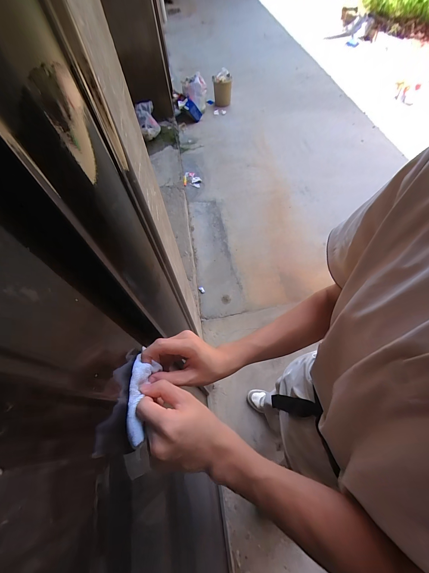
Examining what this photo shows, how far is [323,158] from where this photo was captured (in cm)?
163.6

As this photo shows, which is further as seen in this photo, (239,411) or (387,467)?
(239,411)

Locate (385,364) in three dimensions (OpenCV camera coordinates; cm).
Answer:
(15.8, 7.2, 22.4)

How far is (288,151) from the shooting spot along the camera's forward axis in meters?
1.60

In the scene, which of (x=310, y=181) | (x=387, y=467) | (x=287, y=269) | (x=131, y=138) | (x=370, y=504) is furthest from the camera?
(x=310, y=181)

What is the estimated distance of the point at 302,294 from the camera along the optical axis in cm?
139.9

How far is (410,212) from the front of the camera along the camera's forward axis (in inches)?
9.07

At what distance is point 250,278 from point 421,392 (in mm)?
1291

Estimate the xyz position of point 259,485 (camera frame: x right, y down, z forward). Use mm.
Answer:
(51, 224, 274)

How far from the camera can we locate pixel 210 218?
5.222ft

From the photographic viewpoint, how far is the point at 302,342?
40.3 cm

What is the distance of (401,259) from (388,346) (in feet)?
0.28

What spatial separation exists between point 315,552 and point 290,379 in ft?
0.99

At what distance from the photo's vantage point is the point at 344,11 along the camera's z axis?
155.4cm

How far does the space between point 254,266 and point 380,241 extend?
49.29 inches

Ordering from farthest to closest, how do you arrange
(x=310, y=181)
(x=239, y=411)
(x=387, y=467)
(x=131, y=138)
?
(x=310, y=181), (x=239, y=411), (x=131, y=138), (x=387, y=467)

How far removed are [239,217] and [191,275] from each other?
54.4 centimetres

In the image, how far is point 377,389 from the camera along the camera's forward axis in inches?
9.28

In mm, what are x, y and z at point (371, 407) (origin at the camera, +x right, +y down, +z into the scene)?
(157, 121, 243)

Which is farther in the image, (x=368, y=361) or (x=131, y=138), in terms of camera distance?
(x=131, y=138)

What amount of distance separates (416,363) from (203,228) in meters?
1.47

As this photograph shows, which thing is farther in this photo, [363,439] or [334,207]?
[334,207]

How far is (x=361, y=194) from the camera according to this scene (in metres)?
1.60
